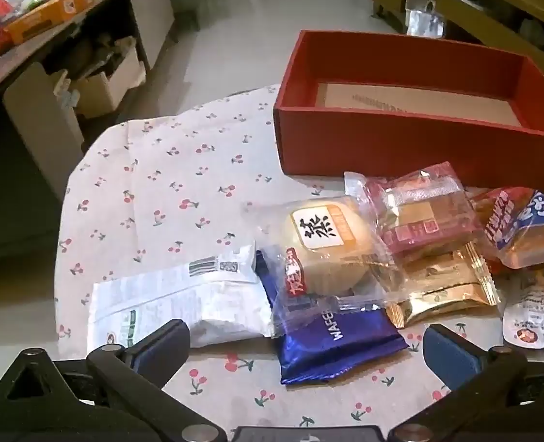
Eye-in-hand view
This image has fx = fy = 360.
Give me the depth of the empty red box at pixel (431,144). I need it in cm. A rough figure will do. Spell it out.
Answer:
Twenty-six centimetres
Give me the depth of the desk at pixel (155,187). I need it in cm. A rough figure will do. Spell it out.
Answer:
Thirty-three centimetres
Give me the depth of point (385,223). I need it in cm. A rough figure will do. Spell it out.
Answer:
Twenty-three centimetres
